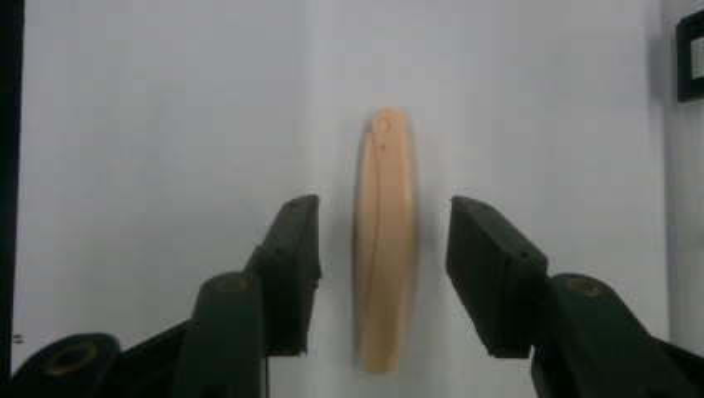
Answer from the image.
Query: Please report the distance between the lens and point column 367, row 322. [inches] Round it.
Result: 4 inches.
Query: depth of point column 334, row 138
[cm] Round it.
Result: 12 centimetres.
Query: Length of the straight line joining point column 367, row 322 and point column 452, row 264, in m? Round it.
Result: 0.03 metres.
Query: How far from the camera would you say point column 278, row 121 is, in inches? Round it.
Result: 5 inches.
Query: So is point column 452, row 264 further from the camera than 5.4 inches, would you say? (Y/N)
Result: N.
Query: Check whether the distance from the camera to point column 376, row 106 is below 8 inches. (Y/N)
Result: Y.
